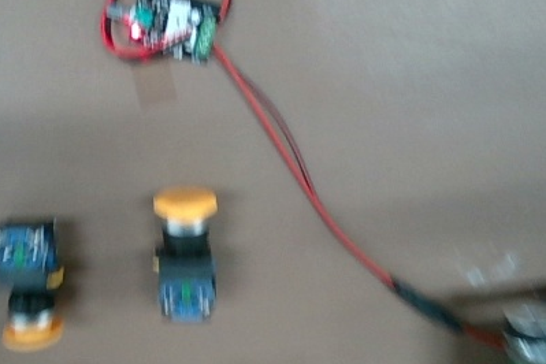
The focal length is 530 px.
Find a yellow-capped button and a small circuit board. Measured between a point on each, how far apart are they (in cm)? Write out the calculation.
Yellow-capped button: pixel (185, 204), depth ≈ 32.0 cm
Small circuit board: pixel (173, 22), depth ≈ 30.7 cm
Gap across the image ≈ 10.6 cm
Depth gap = 32.0 - 30.7 = 1.3 cm
Total distance = √(gap across the image² + depth gap²) = √(10.6² + 1.3²) = 10.7 cm
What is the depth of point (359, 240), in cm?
34.7
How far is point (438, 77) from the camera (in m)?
0.32
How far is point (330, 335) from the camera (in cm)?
36.5
